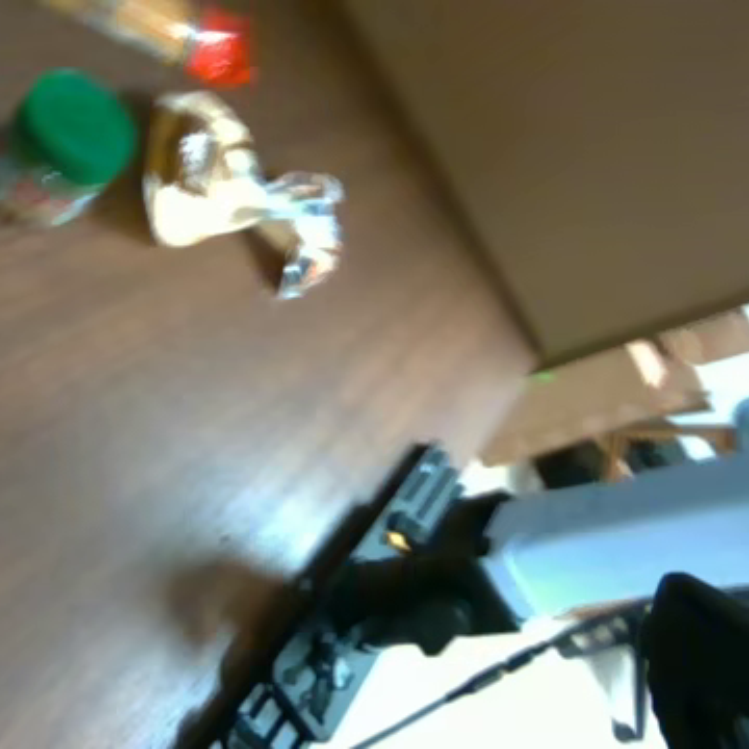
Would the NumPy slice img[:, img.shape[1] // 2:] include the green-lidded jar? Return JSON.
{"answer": "no"}
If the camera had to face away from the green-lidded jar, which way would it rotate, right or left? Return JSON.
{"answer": "right"}
